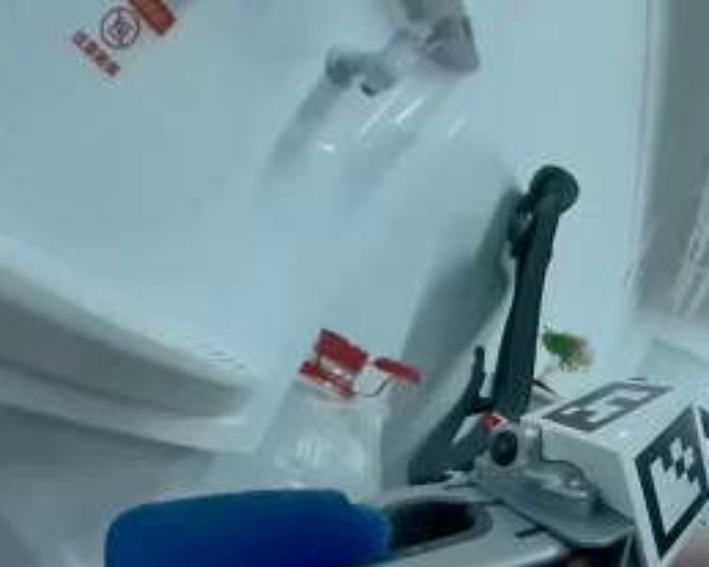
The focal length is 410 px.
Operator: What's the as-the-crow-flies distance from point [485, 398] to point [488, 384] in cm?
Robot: 16.4 centimetres.
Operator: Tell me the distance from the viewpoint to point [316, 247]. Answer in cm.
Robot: 30.9 centimetres.
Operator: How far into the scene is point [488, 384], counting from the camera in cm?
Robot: 102.6 centimetres.
